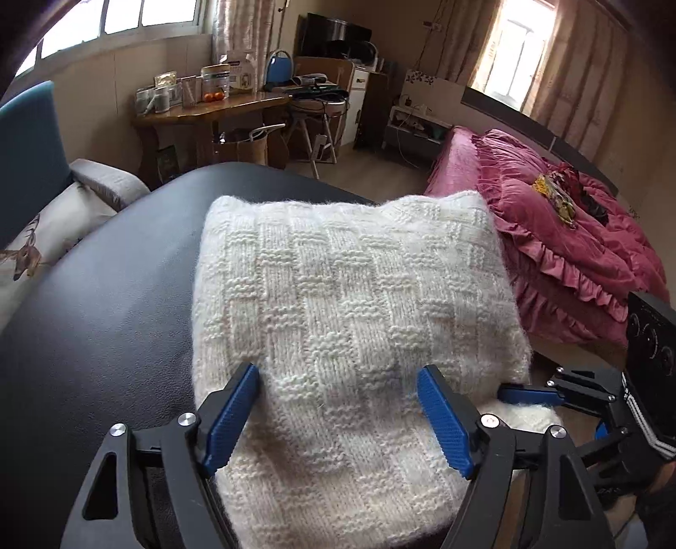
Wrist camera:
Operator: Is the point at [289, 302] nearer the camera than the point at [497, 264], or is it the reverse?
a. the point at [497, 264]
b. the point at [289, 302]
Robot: b. the point at [289, 302]
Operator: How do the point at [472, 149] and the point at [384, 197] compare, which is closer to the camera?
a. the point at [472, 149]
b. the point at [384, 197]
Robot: a. the point at [472, 149]
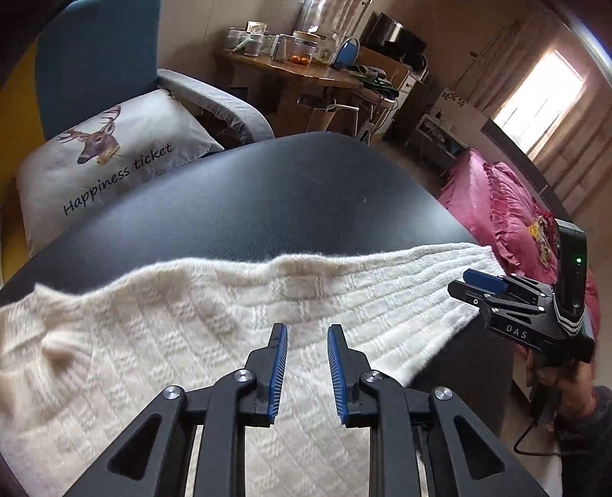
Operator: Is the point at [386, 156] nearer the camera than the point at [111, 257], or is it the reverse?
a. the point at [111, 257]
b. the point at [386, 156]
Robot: a. the point at [111, 257]
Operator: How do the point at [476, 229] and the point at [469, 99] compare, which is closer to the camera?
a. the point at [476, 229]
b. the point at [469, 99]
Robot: a. the point at [476, 229]
